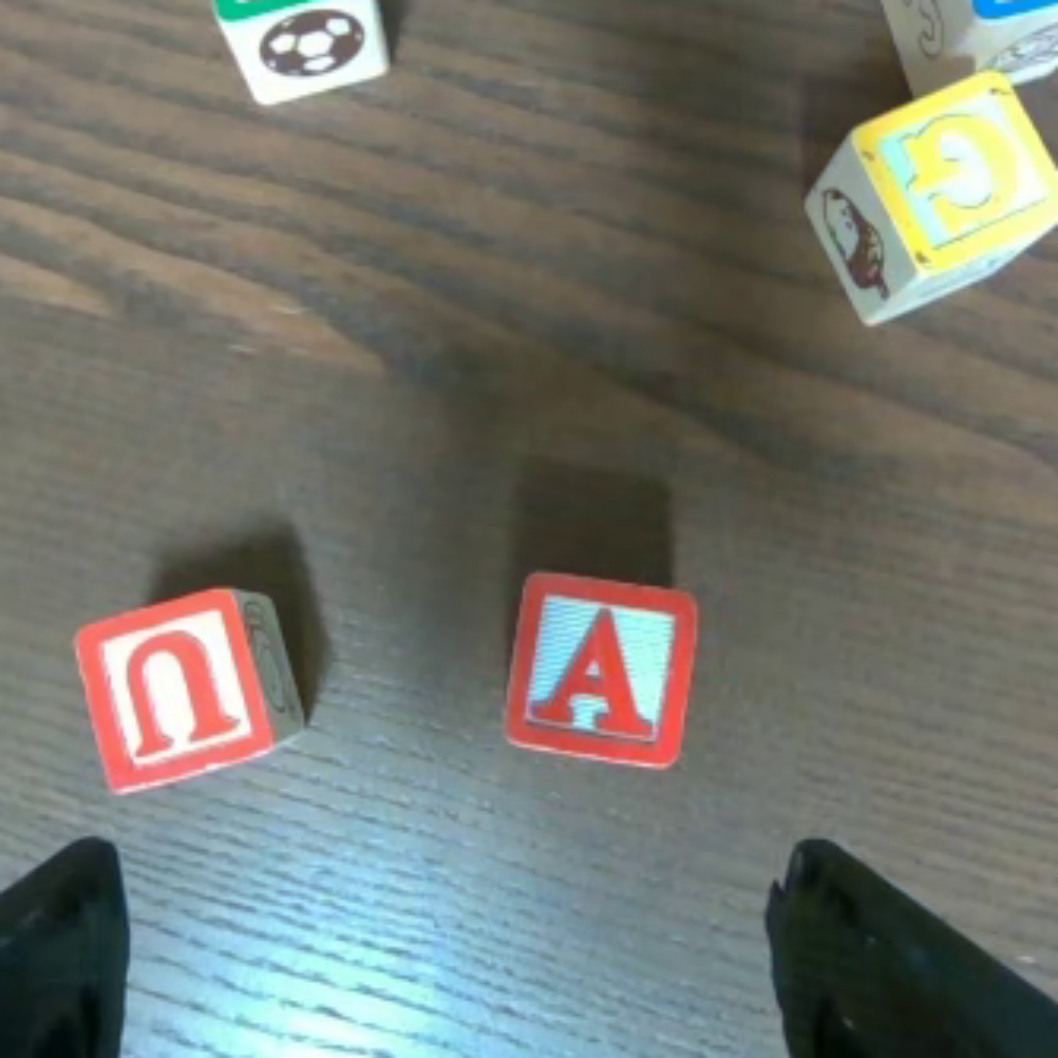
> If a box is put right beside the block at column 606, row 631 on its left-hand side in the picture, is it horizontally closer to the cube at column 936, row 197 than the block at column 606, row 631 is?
No
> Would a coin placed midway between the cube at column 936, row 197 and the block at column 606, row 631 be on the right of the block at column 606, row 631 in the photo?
Yes
